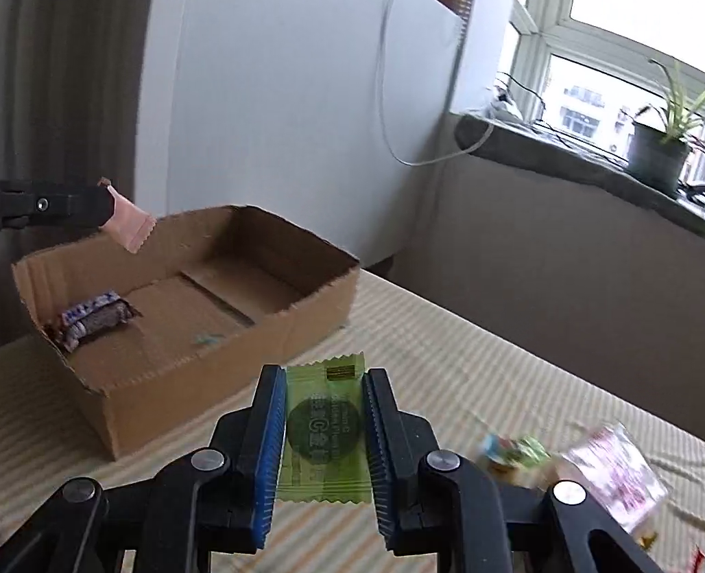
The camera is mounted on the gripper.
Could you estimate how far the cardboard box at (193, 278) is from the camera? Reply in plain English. The z-distance from the camera to the cardboard box at (193, 278) is 39.3 centimeters.
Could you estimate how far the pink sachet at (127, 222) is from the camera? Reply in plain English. The z-distance from the camera to the pink sachet at (127, 222) is 14.8 centimeters.
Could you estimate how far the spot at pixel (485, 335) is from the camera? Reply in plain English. The z-distance from the camera to the spot at pixel (485, 335) is 42.8 centimeters.
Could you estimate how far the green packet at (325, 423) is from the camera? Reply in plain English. The z-distance from the camera to the green packet at (325, 423) is 10.8 centimeters.
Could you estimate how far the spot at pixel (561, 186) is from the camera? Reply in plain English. The z-distance from the camera to the spot at pixel (561, 186) is 71.2 centimeters.
